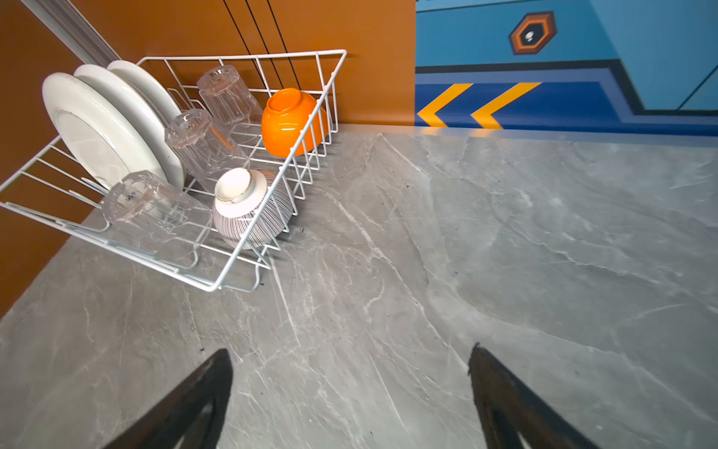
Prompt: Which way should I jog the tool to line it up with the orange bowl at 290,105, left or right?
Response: left

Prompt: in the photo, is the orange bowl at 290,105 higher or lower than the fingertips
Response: higher

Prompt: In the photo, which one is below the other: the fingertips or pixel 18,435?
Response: pixel 18,435

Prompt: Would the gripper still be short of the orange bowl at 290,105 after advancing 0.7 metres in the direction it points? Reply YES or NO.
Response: NO

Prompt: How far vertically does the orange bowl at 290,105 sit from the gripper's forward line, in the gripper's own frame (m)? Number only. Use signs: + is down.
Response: -0.058

